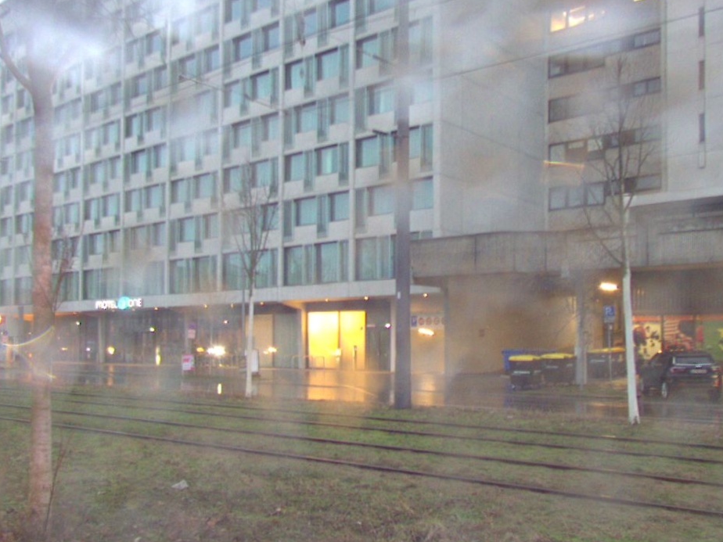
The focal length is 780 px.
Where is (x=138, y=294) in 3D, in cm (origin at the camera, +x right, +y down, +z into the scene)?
(-1674, 171, 5778)

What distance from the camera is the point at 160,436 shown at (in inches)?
446

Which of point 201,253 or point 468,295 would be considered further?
point 201,253

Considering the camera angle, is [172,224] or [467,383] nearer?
[467,383]

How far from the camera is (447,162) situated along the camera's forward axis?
42.1 meters

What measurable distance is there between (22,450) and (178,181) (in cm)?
4709

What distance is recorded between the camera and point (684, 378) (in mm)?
26428

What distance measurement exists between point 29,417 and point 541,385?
22.4 m

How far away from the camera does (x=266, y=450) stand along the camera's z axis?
9859 millimetres

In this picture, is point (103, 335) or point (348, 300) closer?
point (348, 300)

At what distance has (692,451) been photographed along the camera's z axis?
10.2m

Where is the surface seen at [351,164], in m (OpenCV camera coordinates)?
(-0.59, -5.88, 45.26)

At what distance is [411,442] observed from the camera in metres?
11.0

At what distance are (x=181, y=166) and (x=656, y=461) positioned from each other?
4990cm

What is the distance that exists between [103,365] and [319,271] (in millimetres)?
26353

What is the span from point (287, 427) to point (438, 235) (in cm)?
2915

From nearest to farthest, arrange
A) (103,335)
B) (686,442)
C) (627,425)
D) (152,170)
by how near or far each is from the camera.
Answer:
(686,442) < (627,425) < (152,170) < (103,335)

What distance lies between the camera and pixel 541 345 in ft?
160

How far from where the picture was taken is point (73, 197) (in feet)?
211

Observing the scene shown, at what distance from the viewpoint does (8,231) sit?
71236mm

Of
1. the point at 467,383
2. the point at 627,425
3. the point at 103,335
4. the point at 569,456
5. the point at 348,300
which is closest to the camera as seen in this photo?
the point at 569,456

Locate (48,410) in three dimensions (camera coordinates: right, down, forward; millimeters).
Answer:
(-6552, 2837, 15880)

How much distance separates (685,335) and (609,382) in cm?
680
